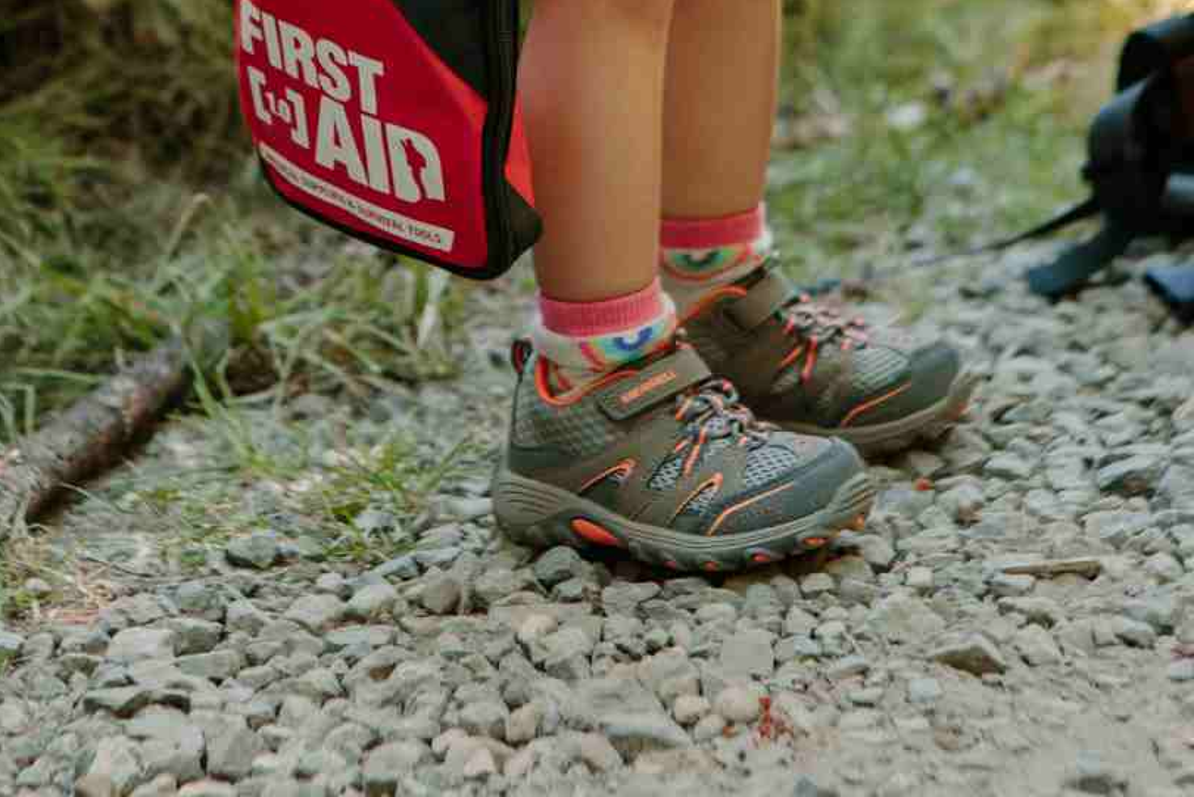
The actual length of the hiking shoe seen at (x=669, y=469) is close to 0.17 meters.
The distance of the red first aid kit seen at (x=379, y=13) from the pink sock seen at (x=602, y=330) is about 0.20 meters.
